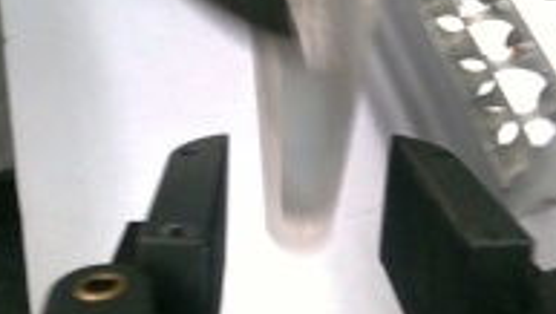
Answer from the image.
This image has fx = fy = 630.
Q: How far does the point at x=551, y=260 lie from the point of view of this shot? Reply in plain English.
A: In this image, the depth of the point at x=551, y=260 is roughly 21.9cm.
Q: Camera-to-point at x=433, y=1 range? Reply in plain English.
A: The image puts the point at x=433, y=1 at a depth of 24.3cm.
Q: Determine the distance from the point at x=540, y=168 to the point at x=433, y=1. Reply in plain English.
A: The distance separating the point at x=540, y=168 and the point at x=433, y=1 is roughly 8.3cm.
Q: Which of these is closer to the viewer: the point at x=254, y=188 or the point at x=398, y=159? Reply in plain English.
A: Looking at the point at x=254, y=188 and the point at x=398, y=159, the camera sits closer to the point at x=398, y=159.
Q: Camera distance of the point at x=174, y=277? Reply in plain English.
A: Looking through the camera, the point at x=174, y=277 is about 7.4cm away.
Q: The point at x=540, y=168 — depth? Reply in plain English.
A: The distance between the lens and the point at x=540, y=168 is 19.3cm.
